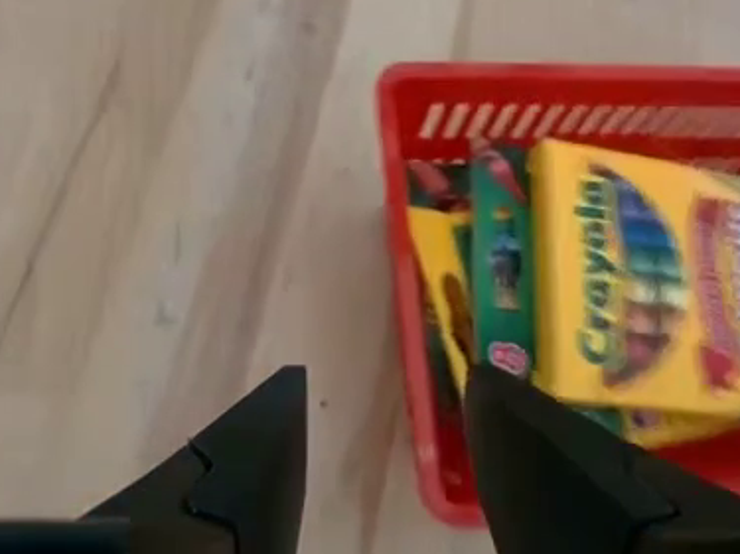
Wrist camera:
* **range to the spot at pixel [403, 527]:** 189 mm
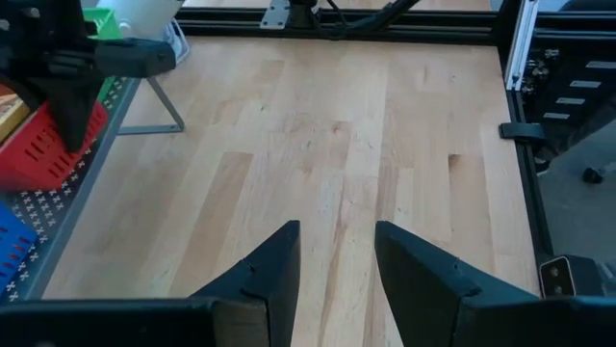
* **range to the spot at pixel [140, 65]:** 210 mm
